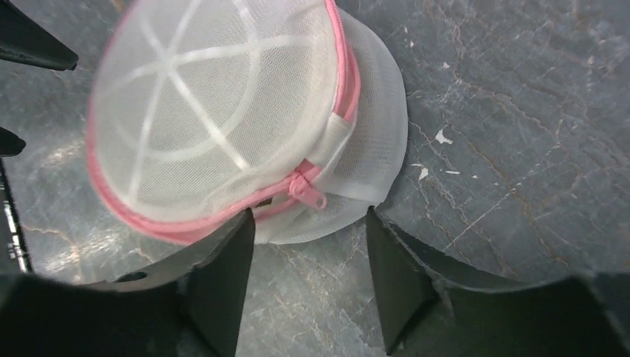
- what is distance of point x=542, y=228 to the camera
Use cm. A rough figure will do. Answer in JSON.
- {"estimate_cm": 19}
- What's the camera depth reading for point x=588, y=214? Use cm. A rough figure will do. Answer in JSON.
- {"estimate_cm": 18}
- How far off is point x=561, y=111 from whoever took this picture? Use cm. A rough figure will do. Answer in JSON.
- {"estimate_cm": 19}
